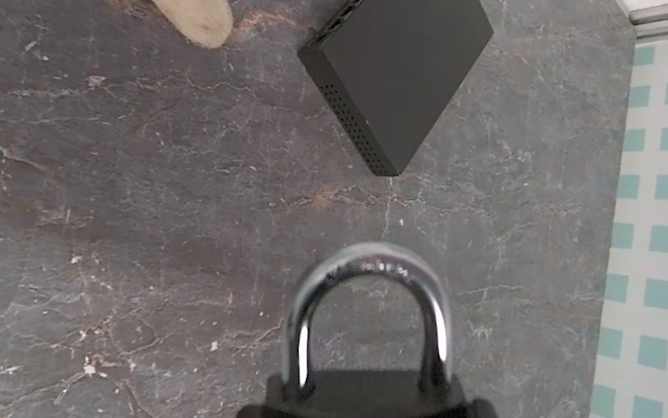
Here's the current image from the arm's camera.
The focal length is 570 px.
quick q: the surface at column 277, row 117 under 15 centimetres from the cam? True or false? false
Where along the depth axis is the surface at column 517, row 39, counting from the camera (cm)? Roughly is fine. It's roughly 51 centimetres from the lens.
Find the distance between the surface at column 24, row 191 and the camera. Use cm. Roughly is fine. Somewhere near 26 centimetres.
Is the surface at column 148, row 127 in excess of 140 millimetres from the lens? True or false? true
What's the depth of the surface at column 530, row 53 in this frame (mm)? 529 millimetres or so.
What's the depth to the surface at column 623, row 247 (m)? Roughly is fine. Somewhere near 0.69 metres.
